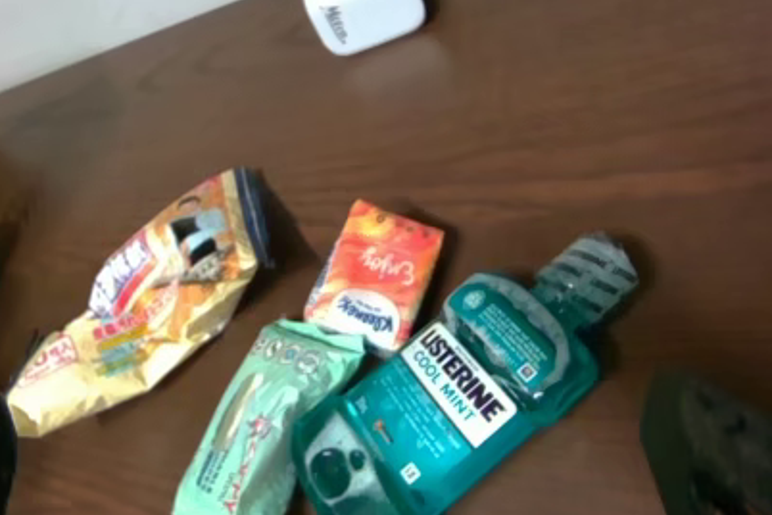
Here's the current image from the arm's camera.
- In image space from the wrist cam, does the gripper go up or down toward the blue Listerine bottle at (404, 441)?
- Down
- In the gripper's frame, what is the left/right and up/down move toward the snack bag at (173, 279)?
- 3.4 inches left; 5.2 inches down
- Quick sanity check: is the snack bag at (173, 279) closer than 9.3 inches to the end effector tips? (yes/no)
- No
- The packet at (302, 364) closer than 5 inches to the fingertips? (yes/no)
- No
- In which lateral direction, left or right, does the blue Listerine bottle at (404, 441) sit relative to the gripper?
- Right
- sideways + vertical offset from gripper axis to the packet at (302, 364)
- 0.2 inches left; 5.0 inches down
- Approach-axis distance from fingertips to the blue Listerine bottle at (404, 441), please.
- 4.9 inches
